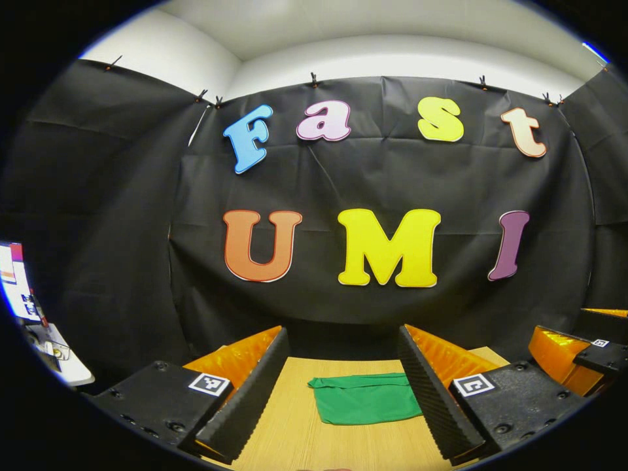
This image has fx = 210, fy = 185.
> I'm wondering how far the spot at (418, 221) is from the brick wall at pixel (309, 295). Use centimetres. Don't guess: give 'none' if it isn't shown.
none
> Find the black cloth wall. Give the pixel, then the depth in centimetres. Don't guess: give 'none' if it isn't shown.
(390, 176), 61.7 centimeters
